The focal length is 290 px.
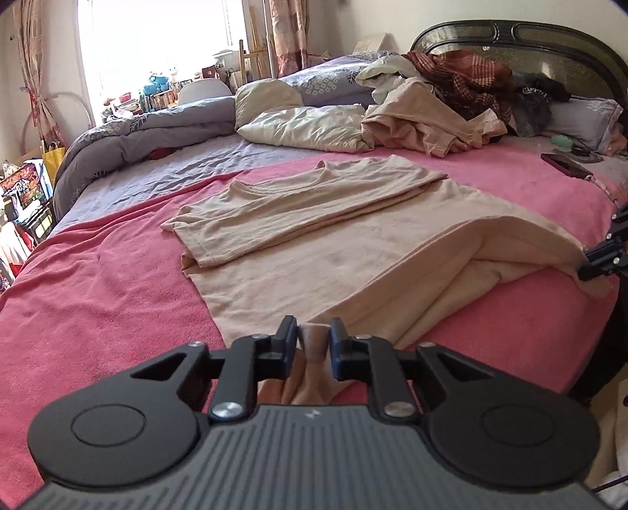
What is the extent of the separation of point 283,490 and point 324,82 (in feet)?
4.27

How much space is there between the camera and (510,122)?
750mm

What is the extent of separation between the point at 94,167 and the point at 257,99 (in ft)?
2.12

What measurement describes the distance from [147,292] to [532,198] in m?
0.52

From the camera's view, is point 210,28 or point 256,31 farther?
point 210,28

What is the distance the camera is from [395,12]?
1.51m

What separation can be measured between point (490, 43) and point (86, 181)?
1929mm

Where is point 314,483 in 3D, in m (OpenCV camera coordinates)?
(0.000, 0.040, 0.040)

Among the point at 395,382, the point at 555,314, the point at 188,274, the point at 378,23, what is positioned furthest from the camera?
the point at 378,23

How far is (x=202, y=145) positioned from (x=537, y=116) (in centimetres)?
121.8

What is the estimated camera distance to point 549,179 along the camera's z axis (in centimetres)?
41.7

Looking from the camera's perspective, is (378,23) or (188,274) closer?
(188,274)

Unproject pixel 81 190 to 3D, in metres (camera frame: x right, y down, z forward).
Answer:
(-0.828, -0.227, 0.771)

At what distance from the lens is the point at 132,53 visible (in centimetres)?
202.1

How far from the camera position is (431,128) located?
593 millimetres

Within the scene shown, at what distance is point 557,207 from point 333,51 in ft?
8.64

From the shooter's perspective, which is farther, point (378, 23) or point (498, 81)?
point (378, 23)

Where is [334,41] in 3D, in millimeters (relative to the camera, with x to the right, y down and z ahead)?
(179, -1974, 2179)

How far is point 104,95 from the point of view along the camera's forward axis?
6.711 feet

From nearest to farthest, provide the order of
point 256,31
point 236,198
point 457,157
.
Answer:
point 236,198, point 457,157, point 256,31

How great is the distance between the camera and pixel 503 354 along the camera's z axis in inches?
6.34

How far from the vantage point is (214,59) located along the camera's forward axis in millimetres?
2106

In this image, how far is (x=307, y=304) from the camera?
0.22m
